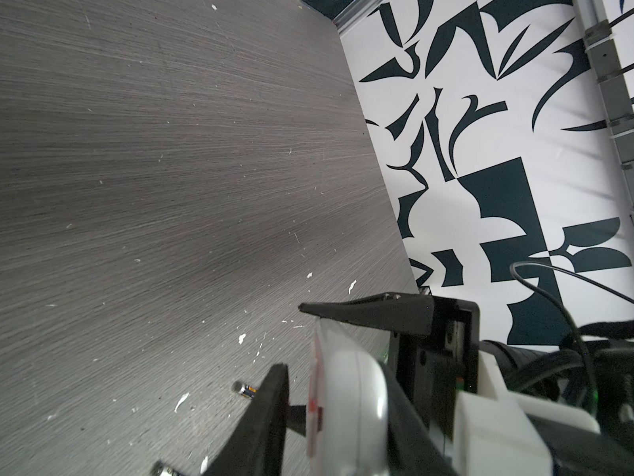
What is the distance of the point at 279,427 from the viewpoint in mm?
82

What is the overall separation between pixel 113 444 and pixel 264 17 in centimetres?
56.5

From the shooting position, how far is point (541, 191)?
558 millimetres

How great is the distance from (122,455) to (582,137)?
2.640ft

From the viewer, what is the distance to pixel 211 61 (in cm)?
35.1

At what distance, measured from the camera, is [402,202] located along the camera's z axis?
743 mm

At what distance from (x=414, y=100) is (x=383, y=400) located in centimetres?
73.0

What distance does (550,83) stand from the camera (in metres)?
0.50

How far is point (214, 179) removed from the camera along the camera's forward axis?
1.056 feet

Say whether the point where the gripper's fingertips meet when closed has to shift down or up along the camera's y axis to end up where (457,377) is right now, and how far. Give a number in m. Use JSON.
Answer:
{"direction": "down", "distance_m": 0.022}

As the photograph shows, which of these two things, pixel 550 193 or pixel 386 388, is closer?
pixel 386 388

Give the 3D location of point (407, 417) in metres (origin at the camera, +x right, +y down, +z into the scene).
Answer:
(0.023, 0.042, 0.069)

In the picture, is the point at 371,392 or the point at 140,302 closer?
the point at 371,392

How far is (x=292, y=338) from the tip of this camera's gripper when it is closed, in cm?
28.2

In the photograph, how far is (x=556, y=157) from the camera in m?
0.53

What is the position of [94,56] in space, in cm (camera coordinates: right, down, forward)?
(-21.0, -16.0, 25.1)

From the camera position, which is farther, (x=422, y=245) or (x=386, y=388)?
(x=422, y=245)

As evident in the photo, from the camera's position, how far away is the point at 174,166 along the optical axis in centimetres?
28.8

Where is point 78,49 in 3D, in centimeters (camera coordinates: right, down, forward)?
(-21.7, -16.0, 24.2)

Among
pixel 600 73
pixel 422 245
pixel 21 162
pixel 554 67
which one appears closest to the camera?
pixel 21 162

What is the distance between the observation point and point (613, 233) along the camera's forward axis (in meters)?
0.51

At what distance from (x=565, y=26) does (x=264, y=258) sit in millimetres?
680

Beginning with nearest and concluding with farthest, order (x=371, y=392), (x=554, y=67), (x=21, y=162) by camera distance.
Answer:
(x=371, y=392), (x=21, y=162), (x=554, y=67)

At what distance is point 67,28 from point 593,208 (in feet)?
2.75

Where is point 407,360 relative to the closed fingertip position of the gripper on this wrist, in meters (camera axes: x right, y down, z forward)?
(0.049, 0.018, 0.057)

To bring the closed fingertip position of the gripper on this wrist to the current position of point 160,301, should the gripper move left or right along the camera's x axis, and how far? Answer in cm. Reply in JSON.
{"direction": "left", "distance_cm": 14.8}

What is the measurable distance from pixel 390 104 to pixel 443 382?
0.70 m
